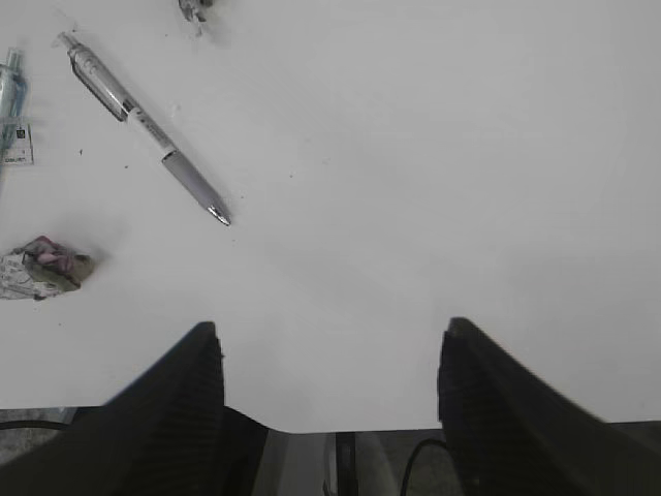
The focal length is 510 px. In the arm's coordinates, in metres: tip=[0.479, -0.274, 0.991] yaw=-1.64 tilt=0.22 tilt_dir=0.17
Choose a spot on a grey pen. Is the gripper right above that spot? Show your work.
Grey pen: at (90, 69)
Going straight down, the gripper lands at: (337, 201)
Gap right in the image ≈ -0.148 m
Gap up in the image ≈ 0.078 m
Image right, in the arm's axes = (cos(yaw), sin(yaw)) = (cos(-1.64), sin(-1.64)) = (-0.069, -0.998)
Image up, in the arm's axes = (-sin(yaw), cos(yaw)) = (0.998, -0.069)
Move = gap right · image right + gap up · image up = -0.148 · (-0.069, -0.998) + 0.078 · (0.998, -0.069) = (0.088, 0.142) m
Goal = tip + move = (0.479, -0.274) + (0.088, 0.142) = (0.567, -0.132) m
Length of the move = √(0.088² + 0.142²) = 0.167 m
Lined up (within 0.02 m)? 0.167 ≥ 0.02, so no
